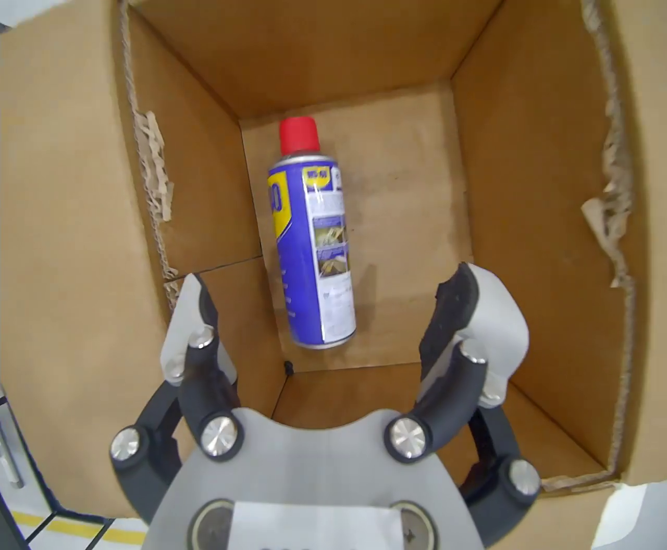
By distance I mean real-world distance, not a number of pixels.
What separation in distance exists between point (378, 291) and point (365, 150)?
5.77 inches

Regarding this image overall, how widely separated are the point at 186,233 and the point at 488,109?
0.239 meters

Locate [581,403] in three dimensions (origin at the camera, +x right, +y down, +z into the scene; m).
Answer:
(0.161, 0.083, 0.138)

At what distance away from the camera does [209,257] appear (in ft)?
0.552

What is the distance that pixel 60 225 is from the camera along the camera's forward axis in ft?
0.389

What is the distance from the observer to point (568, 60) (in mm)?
108

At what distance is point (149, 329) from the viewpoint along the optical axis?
12.4 centimetres

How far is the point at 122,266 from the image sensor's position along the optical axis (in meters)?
0.121

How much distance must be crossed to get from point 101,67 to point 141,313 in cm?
12.3

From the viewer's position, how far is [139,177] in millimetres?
121

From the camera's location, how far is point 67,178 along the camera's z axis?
0.116 metres

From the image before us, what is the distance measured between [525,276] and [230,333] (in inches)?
8.76

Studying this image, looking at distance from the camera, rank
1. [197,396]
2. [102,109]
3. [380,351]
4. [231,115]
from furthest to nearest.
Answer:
[380,351], [231,115], [102,109], [197,396]

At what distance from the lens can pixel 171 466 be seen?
0.071m

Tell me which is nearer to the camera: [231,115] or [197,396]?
[197,396]

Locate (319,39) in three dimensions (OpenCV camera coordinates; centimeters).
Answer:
(-0.3, -16.0, 16.3)

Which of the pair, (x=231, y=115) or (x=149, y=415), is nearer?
(x=149, y=415)

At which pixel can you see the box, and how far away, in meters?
(521, 156), 0.159 meters
